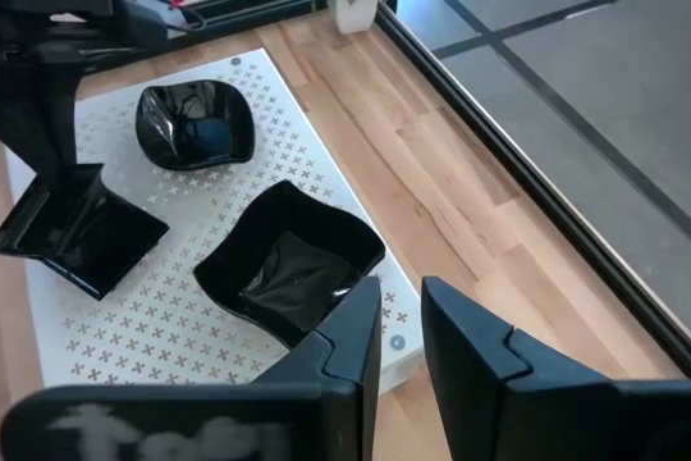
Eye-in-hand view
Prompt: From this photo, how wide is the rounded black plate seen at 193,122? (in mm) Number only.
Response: 83

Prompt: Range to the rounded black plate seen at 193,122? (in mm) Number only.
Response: 314

